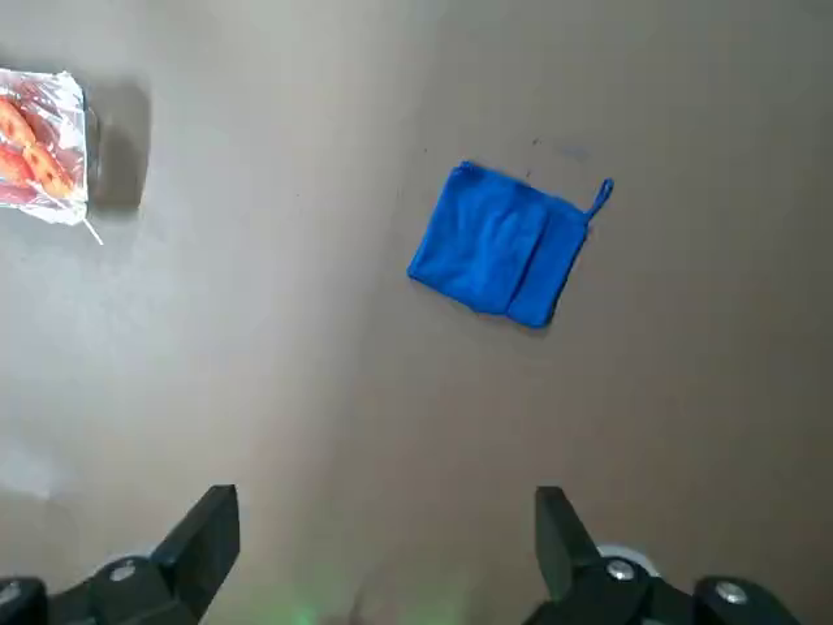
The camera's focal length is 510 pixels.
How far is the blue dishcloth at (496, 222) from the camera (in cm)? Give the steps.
Actual size ≈ 16.7 cm
Endpoints: (441, 196), (572, 259)
Apparent size = √((572 - 441)² + (259 - 196)²) = 145 px
Distance from the camera = focal length × actual size / apparent size = 510 × 16.7 / 145 = 58.7 cm
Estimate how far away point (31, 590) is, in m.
0.092
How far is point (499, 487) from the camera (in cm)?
63.7
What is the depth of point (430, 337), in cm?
60.6
